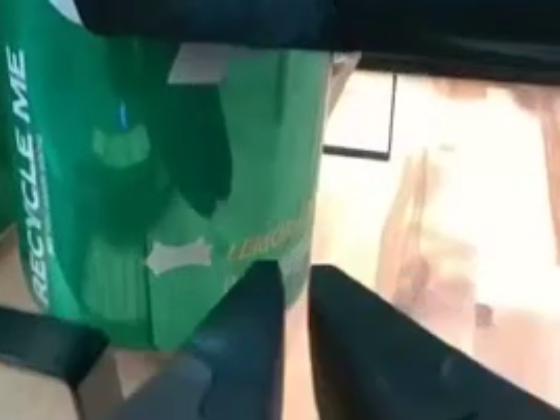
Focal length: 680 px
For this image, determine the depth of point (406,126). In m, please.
Point (406,126) sits about 0.566 m away.

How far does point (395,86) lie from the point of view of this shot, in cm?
Looks like 63.2 cm.

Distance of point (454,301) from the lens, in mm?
Depth: 383 mm.

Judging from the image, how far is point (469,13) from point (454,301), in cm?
approx 31.1 cm

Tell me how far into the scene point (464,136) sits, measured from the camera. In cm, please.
Point (464,136) sits about 54.7 cm away.

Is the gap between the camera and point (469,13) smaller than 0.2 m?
Yes

